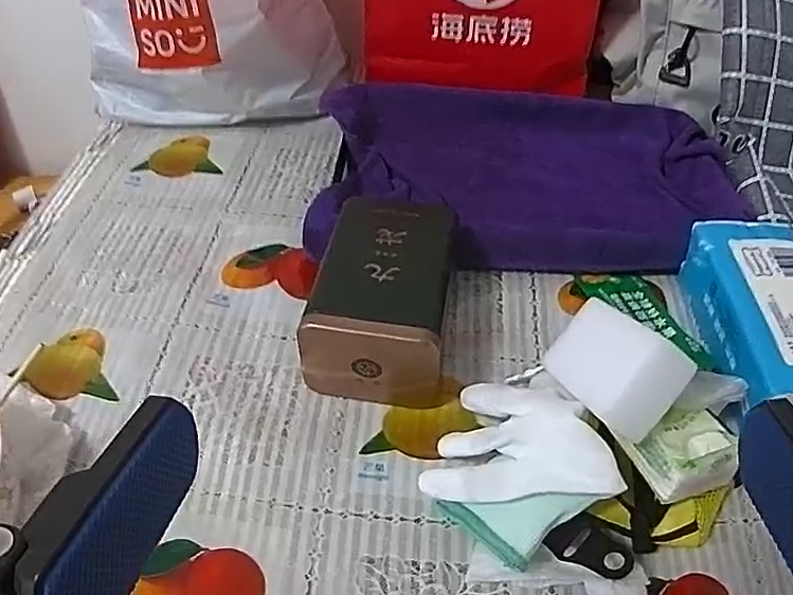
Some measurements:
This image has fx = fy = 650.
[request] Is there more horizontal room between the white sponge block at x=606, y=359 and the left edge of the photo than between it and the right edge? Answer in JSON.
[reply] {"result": "yes"}
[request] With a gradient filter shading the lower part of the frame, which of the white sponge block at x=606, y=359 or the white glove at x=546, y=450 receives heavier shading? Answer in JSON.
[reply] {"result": "the white glove"}
